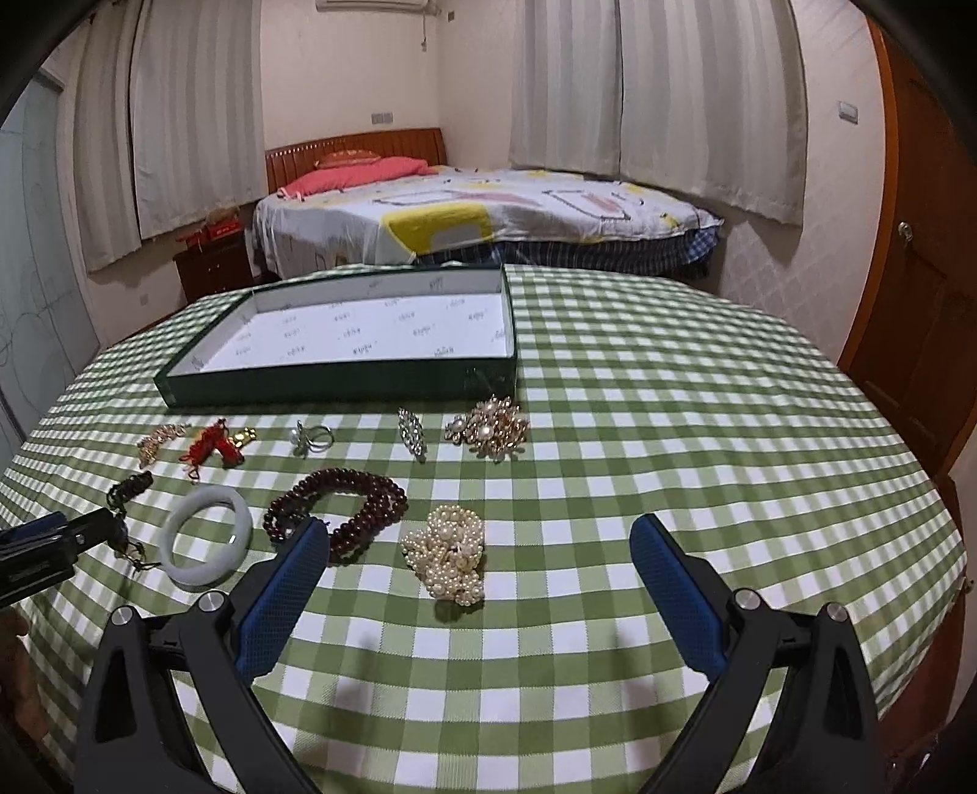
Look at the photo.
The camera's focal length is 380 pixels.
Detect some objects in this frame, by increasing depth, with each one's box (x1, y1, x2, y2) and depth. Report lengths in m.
- pearl necklace: [402, 504, 484, 606], 0.152 m
- white jade bangle: [158, 485, 252, 588], 0.156 m
- dark red bead bracelet: [263, 468, 407, 561], 0.188 m
- pearl flower brooch: [445, 395, 529, 462], 0.223 m
- silver pearl ring: [289, 421, 335, 457], 0.227 m
- green box: [154, 264, 517, 408], 0.343 m
- bed: [253, 129, 722, 279], 0.717 m
- red pillow: [278, 157, 437, 199], 1.692 m
- red pillow: [314, 150, 382, 169], 1.795 m

